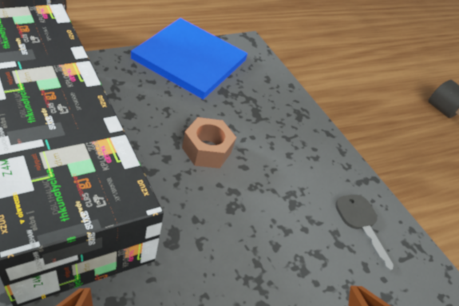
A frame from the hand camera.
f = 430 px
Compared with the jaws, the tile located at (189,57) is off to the left.
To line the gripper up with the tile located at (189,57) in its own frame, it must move 48 millimetres up.
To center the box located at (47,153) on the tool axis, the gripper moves 88 millimetres left and 12 millimetres up.
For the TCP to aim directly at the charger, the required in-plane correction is 213 millimetres right and 11 millimetres up.
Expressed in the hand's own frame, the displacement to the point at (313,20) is 105 millimetres right, 80 millimetres up and 396 millimetres forward.
